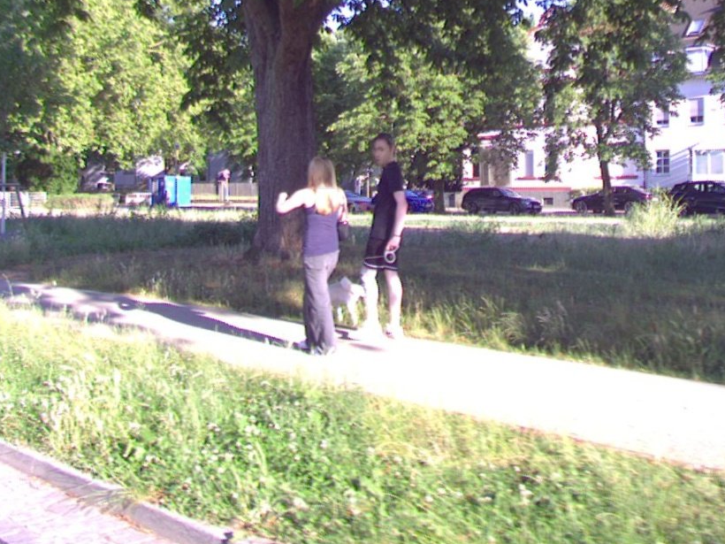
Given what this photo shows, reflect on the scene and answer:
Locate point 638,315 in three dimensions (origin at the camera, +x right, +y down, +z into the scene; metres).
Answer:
(2.50, 0.38, 7.84)

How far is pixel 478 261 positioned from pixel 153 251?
7.29m

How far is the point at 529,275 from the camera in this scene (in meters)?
11.2

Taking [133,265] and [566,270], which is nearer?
[566,270]

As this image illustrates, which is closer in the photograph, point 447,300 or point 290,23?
point 447,300

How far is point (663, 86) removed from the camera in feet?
113

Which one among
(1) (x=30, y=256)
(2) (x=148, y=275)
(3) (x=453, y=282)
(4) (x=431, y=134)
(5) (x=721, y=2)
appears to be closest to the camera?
(5) (x=721, y=2)

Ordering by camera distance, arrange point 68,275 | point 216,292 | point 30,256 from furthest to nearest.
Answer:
point 30,256
point 68,275
point 216,292

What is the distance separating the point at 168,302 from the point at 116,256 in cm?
569

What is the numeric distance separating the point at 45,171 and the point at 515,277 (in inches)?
2425

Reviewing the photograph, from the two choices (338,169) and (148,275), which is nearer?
(338,169)

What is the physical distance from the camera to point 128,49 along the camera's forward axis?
5907 centimetres

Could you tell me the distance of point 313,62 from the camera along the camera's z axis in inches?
503

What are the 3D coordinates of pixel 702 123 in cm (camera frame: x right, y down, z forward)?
(1953, -820, 4843)

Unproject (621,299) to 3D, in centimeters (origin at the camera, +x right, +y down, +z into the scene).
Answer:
(265, 27, 883)

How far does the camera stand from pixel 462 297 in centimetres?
959

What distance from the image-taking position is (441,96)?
3998 cm

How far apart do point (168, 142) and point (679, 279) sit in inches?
2771

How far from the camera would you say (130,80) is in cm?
5909

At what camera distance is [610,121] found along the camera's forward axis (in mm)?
39571

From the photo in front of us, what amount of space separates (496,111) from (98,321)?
32310mm

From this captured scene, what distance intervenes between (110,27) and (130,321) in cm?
5289

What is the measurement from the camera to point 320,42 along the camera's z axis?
12.2 metres
